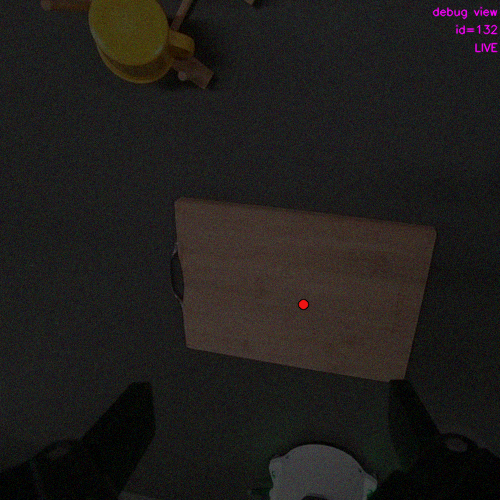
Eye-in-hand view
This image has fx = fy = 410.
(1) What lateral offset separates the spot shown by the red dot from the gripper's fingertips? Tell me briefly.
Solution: Probably 0.7 in to the right.
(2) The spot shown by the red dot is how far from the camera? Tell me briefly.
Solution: 21.7 in or so.
